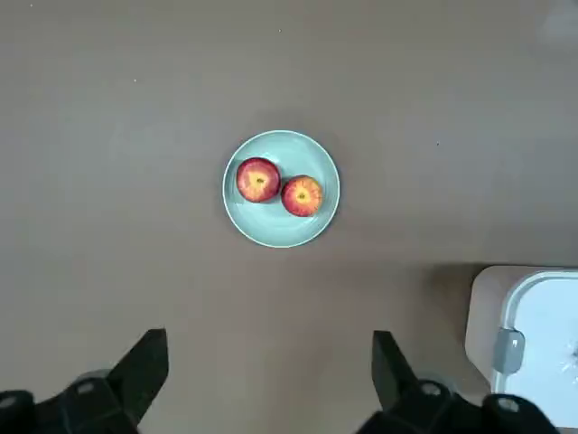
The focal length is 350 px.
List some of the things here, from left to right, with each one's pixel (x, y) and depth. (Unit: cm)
- red apple: [258, 180]; 54.4 cm
- light blue plate: [294, 153]; 60.3 cm
- red apple: [302, 196]; 55.4 cm
- white plastic container: [522, 331]; 50.9 cm

